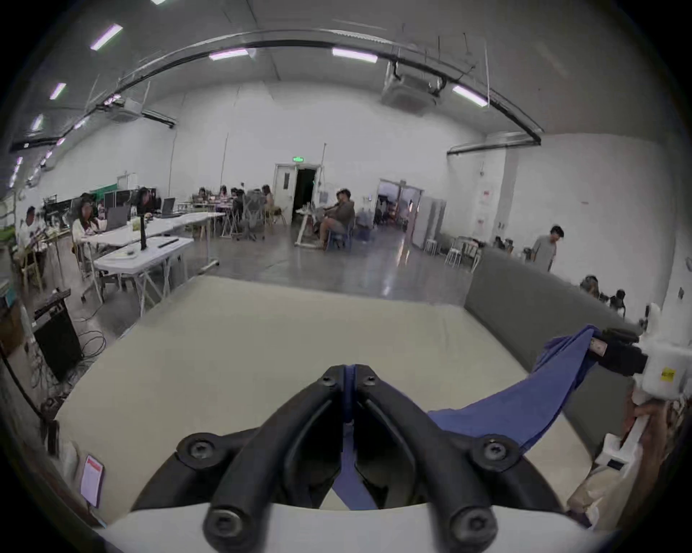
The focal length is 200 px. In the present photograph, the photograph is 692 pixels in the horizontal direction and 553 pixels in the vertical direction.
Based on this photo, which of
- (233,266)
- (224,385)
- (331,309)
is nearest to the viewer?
(224,385)

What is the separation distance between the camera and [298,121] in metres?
5.348

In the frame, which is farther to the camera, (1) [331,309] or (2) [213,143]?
(2) [213,143]

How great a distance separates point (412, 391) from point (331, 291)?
79.73 inches

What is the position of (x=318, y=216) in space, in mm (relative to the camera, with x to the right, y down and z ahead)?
(-561, -1243, 4053)

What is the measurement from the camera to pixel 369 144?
5933 mm

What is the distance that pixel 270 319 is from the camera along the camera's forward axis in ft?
3.052

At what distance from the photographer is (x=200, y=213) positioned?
86.34 inches

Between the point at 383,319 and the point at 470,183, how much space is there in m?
8.381

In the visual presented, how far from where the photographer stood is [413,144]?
19.812 feet

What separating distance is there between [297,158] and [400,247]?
445.4 centimetres

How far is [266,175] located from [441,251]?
660.8cm

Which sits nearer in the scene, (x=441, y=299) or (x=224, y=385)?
(x=224, y=385)

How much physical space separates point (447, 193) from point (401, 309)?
7413 mm

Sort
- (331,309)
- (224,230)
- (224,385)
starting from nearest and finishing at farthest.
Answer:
(224,385), (331,309), (224,230)

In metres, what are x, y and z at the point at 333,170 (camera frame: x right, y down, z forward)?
(-0.405, -3.516, 6.160)

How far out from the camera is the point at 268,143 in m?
5.505

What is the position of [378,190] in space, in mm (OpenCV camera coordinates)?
(1105, -3009, 6631)

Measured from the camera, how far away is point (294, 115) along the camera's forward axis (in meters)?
5.233

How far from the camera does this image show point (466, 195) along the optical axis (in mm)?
6897

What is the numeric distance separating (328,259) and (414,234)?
4.401m

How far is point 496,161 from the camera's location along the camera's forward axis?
5608mm
